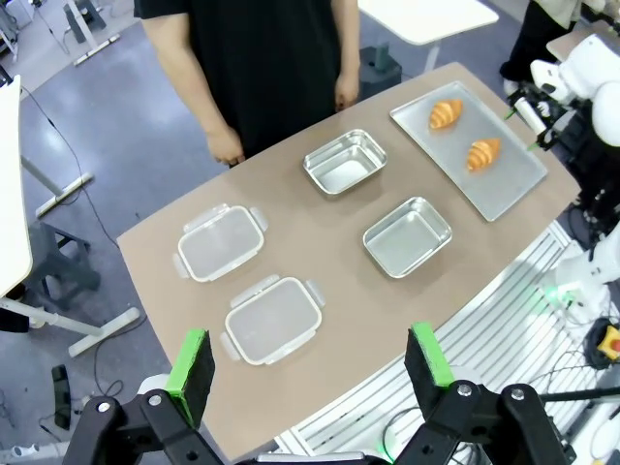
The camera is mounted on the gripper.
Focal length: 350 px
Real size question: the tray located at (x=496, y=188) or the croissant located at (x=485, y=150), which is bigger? the tray
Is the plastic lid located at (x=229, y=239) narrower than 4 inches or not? no
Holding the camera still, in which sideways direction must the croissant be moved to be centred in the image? left
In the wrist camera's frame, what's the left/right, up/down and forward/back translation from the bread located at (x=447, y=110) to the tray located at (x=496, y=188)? right 4.6 inches, down 8.7 inches, back 1.7 inches
